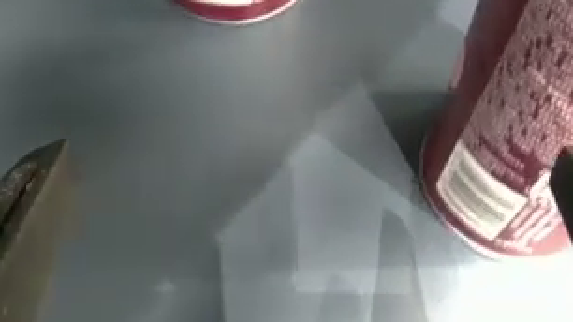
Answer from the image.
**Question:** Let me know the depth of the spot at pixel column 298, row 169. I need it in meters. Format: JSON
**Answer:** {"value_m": 0.22}

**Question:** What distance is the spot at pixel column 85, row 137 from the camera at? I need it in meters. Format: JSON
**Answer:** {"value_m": 0.23}

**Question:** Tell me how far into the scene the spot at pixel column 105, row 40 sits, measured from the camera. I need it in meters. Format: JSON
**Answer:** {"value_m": 0.24}

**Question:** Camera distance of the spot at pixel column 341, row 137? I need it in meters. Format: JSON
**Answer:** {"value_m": 0.22}

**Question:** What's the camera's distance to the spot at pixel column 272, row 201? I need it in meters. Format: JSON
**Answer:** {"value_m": 0.21}

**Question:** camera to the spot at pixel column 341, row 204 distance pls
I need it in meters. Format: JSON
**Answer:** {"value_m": 0.21}

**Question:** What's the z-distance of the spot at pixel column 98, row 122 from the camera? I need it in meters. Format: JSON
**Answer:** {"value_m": 0.23}

